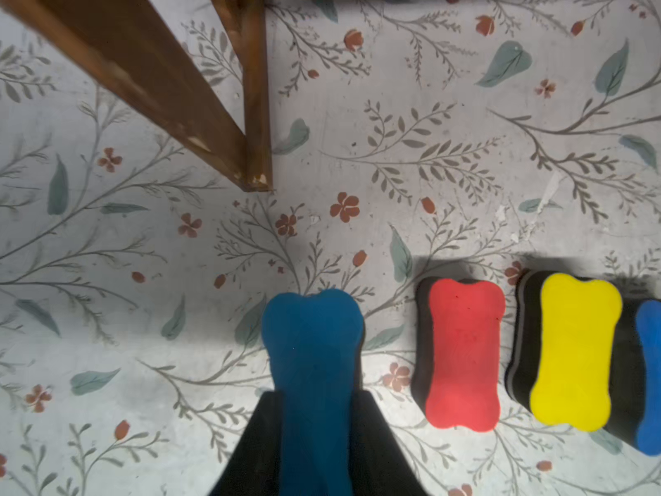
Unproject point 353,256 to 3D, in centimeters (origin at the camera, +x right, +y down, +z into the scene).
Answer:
(1.2, 0.4, 16.1)

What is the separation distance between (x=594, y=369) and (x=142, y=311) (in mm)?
241

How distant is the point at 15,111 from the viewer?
0.518ft

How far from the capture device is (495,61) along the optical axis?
0.166 metres

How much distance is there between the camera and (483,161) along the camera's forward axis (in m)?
0.165

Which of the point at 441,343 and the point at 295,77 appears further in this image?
the point at 295,77

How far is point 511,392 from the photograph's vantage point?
0.157 m

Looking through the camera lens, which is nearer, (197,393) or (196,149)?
(196,149)

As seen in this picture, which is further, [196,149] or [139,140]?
[139,140]

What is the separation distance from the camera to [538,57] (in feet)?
0.548

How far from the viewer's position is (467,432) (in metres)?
0.161

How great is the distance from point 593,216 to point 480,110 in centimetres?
8.4

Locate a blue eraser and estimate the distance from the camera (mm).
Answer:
(311, 334), 85 mm

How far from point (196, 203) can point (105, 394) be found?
0.387 ft

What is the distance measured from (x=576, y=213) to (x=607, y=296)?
45mm

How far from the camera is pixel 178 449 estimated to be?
0.156 meters

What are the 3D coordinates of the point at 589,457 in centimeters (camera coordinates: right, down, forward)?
(14.1, 10.7, 16.2)

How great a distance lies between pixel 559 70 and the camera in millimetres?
167
